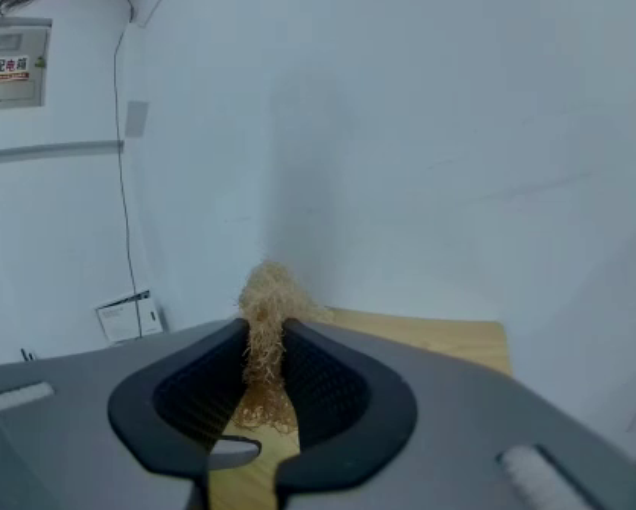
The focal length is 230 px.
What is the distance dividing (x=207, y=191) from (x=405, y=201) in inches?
23.82

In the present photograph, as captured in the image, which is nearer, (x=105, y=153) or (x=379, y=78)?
(x=379, y=78)

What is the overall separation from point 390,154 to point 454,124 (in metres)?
0.13

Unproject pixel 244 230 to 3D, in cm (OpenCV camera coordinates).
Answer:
(-21.9, -7.0, 65.9)

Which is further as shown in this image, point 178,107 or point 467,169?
point 178,107

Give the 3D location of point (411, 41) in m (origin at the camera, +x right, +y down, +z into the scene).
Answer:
(0.193, -0.367, 0.306)

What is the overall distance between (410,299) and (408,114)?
1.179 ft

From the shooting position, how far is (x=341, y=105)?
412mm

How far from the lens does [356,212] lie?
48.3cm

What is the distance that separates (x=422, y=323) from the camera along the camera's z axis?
0.48 meters

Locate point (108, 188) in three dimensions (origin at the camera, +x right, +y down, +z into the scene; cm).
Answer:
(-98.4, -28.4, 77.2)

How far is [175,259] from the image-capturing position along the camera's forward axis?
903 mm

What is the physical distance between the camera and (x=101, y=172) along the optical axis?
0.73 meters

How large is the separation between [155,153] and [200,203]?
400mm

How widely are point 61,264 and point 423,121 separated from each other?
1.38m

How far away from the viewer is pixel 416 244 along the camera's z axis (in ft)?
1.47

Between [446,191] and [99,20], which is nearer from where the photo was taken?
[446,191]

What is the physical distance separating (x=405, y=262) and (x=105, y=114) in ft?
4.50

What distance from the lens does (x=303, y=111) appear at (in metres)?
0.45

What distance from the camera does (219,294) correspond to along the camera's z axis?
0.81m

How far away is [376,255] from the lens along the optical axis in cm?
49.3
